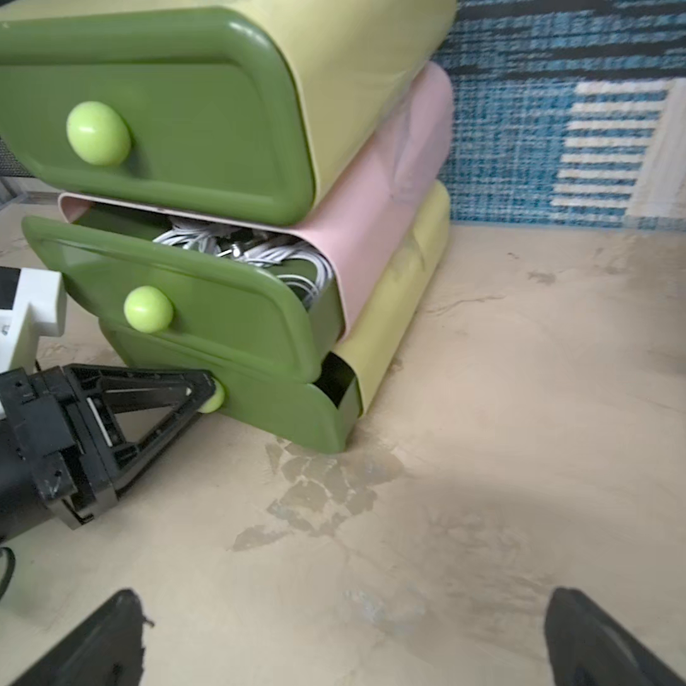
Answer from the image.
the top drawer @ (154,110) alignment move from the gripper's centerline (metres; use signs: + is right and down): [-0.082, -0.101]
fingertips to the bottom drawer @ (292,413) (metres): 0.180
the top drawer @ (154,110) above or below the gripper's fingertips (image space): above
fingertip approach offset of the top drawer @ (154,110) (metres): 0.143
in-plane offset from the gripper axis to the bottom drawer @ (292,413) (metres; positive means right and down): [-0.036, 0.053]
